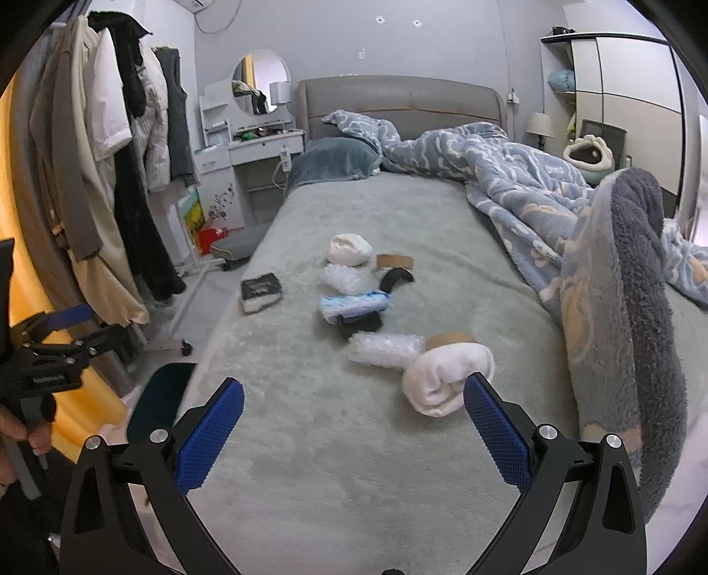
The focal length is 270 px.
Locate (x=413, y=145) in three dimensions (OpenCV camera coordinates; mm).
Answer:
(248, -627, 971)

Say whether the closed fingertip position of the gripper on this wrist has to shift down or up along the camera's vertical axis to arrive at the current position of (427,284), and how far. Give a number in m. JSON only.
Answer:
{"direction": "up", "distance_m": 0.055}

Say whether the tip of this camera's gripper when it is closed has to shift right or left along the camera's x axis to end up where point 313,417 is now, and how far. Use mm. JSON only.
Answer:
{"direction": "left", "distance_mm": 34}

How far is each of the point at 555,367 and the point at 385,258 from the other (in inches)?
10.20

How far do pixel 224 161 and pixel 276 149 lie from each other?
35.4 centimetres

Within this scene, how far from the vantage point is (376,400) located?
218 millimetres

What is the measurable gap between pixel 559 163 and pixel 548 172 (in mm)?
197

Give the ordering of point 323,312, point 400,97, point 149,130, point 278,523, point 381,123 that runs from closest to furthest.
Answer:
point 278,523 → point 323,312 → point 149,130 → point 381,123 → point 400,97

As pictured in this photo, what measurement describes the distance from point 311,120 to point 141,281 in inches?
56.43

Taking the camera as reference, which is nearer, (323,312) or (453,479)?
(453,479)

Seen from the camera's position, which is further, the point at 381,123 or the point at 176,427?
the point at 381,123

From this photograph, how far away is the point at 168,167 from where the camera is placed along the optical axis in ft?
2.886

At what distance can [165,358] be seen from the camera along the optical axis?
85.6 centimetres

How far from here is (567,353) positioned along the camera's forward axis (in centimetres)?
19.8

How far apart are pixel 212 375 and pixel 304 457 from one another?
0.147 m

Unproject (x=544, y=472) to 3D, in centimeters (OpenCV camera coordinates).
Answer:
(4.9, 4.5, 4.5)

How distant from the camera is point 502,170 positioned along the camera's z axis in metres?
0.587

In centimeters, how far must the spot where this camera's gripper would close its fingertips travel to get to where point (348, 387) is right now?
11.2

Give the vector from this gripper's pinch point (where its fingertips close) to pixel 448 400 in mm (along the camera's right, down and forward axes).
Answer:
(67, 37, 47)

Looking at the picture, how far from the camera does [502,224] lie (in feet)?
1.482

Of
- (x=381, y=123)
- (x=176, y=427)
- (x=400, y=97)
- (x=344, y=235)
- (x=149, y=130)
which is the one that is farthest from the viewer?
(x=400, y=97)

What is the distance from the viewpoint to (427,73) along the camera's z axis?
1.459 metres

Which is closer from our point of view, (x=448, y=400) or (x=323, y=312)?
(x=448, y=400)

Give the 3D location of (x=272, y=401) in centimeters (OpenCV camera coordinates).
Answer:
(-7.2, 9.3, 22.2)

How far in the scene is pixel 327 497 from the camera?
148 mm

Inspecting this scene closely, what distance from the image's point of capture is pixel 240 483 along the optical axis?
0.155m

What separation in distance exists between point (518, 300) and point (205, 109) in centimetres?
216.0
